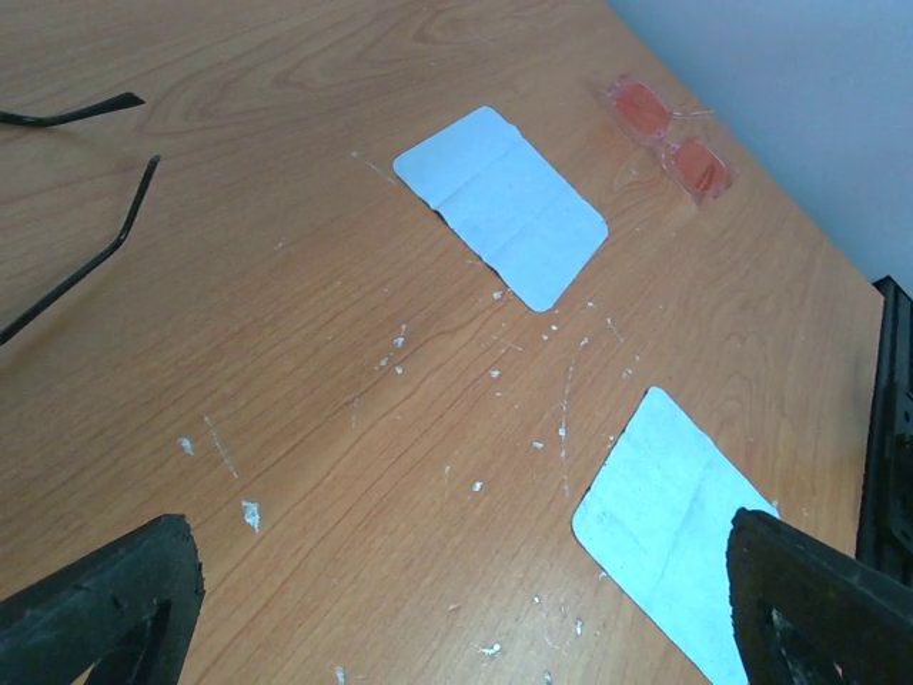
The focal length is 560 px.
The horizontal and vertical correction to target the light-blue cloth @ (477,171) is 13 millimetres right and 17 millimetres up.
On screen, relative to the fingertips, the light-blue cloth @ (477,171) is higher.
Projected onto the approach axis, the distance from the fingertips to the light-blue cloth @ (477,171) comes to 339 millimetres.
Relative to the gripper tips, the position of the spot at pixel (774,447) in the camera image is higher.
